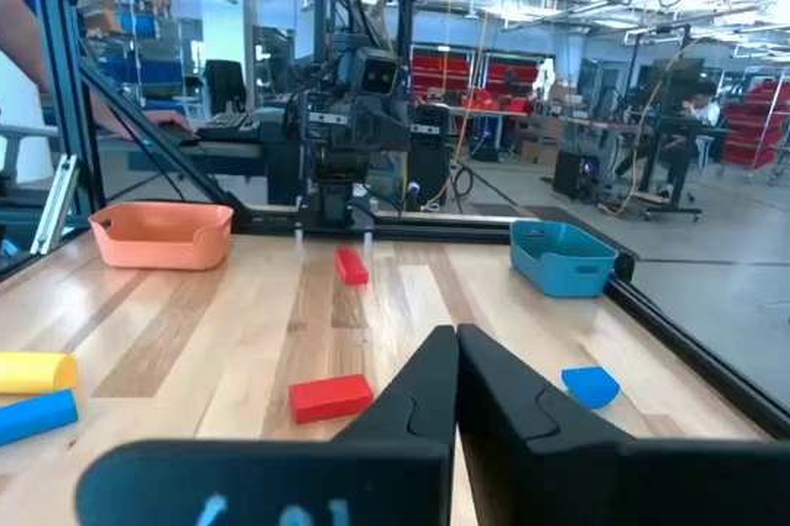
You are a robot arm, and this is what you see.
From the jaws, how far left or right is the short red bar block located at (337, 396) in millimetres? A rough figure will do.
For the short red bar block located at (337, 396): 66 mm to the left.

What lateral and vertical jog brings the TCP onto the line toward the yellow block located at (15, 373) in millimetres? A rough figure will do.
Jog 296 mm to the left and 136 mm down.

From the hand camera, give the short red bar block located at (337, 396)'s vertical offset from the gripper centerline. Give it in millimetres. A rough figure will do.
165 mm down in the tool frame.

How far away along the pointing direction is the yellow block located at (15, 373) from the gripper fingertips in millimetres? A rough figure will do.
Roughly 194 mm.

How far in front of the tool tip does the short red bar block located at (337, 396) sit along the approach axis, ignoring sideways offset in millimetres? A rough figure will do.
About 208 mm.

